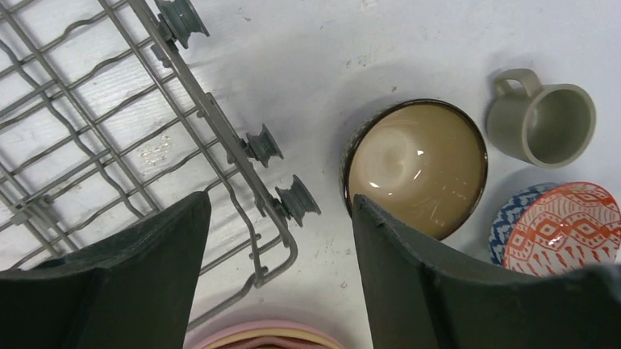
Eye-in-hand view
**Seen from the camera, to align the gripper with the grey mug, should I move the gripper right or left?
a. left b. right**
b. right

**Which side of the gripper, right or left, faces away from the grey mug in the camera image?
a. right b. left**
b. left

